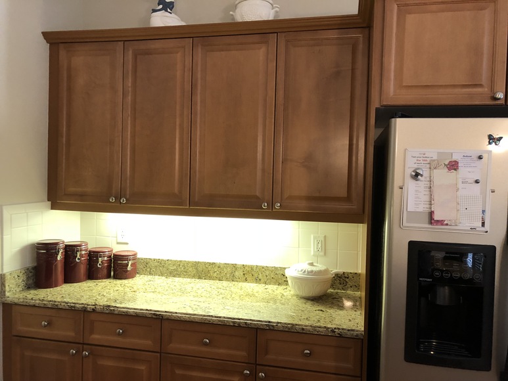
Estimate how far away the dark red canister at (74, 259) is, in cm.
242.0
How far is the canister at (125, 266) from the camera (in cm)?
253.6
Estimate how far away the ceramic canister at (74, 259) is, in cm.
242.0
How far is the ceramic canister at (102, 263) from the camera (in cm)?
251.4
